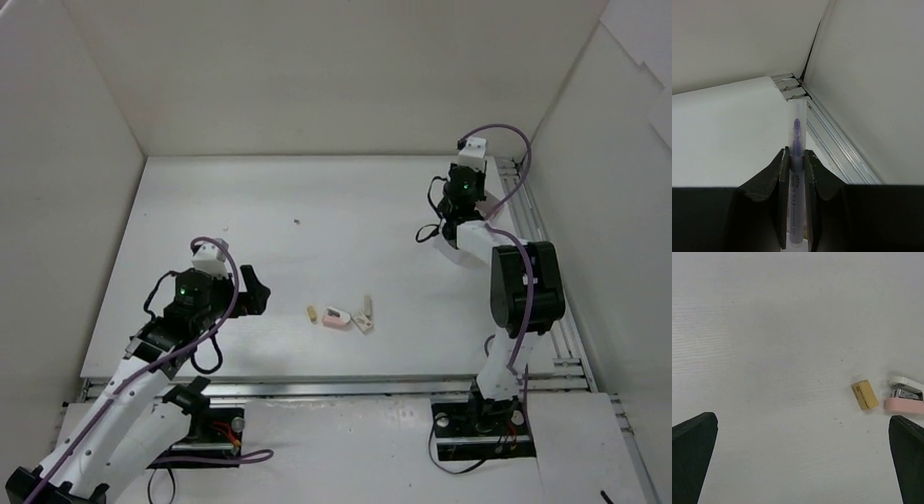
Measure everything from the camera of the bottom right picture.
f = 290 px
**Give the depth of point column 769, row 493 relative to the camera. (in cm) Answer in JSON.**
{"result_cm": 28.5}

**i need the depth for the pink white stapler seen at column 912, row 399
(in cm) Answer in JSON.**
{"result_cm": 32.4}

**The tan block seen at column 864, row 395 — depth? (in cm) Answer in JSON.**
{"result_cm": 31.3}

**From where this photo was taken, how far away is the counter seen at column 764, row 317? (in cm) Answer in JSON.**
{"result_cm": 31.5}

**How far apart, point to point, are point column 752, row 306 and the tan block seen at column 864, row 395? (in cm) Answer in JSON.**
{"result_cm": 15.6}

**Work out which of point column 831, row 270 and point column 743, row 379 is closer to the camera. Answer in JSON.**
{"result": "point column 743, row 379"}

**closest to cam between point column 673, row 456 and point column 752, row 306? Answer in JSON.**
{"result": "point column 673, row 456"}

